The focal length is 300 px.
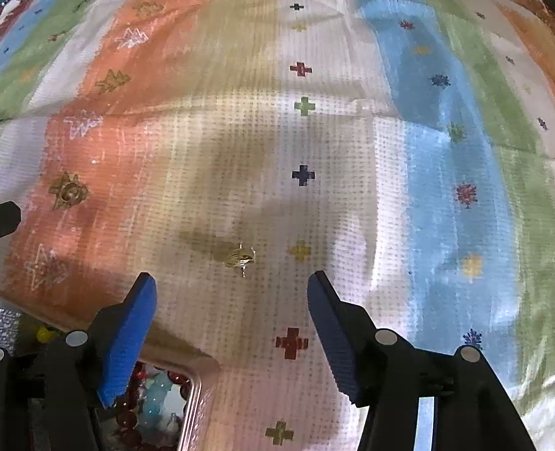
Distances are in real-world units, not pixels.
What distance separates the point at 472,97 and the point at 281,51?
204 millimetres

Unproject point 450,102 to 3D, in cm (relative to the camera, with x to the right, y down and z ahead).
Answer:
(17.0, -11.2, 23.8)

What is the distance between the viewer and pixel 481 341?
0.18 metres

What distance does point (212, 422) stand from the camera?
15.6 centimetres

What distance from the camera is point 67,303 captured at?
7.06 inches

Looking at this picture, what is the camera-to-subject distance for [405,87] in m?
0.24

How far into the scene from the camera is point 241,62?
24.9 cm

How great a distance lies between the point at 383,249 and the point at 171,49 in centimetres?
26.9

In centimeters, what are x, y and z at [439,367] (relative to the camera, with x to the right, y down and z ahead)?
(4.8, 4.1, 7.2)

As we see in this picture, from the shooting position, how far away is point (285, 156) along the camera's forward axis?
22.0 cm

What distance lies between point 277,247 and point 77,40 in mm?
354

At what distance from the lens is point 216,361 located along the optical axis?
0.568 feet

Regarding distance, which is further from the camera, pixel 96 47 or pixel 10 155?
pixel 96 47

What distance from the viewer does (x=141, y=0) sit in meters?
0.29

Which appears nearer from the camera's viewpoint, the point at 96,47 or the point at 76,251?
the point at 76,251

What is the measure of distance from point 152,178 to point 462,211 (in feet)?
0.80

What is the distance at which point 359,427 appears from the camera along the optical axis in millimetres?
152

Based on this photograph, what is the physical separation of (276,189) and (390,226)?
0.09 metres

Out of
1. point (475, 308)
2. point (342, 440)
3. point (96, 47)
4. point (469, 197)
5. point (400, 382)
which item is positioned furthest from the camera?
point (96, 47)

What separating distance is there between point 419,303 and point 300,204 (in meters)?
0.11

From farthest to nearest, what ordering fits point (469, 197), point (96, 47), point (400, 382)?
point (96, 47) → point (469, 197) → point (400, 382)

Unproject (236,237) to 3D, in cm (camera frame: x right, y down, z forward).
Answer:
(-2.7, 0.8, 20.0)

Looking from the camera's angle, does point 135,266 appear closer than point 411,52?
Yes
